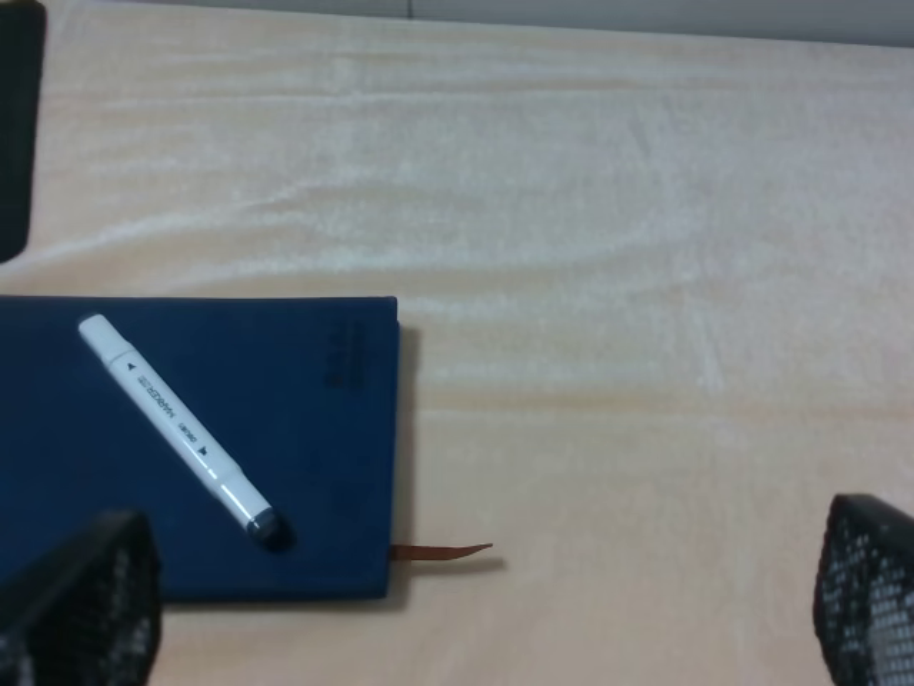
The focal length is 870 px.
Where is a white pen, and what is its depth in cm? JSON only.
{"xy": [163, 408], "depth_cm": 38.8}
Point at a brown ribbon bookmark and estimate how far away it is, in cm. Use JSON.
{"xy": [402, 553], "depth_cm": 37.2}
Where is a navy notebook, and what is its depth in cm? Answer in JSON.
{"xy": [290, 379], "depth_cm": 41.6}
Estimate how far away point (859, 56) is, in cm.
61.6
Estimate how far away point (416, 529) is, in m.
0.388
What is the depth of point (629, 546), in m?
0.384
